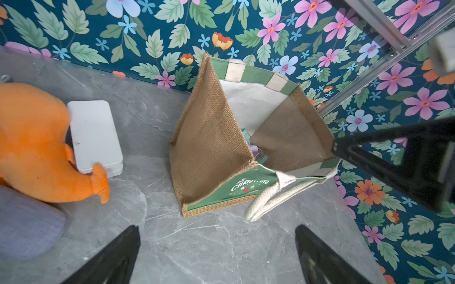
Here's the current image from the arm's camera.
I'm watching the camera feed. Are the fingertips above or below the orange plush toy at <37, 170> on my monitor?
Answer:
In the picture, the fingertips are below the orange plush toy at <37, 170>.
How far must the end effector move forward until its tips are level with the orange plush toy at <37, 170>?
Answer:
Roughly 123 millimetres ahead of the tips.
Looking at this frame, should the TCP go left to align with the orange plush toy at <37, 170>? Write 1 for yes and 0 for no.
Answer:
1
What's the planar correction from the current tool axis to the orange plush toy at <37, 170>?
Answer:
Move the gripper 261 millimetres to the left and 47 millimetres down.
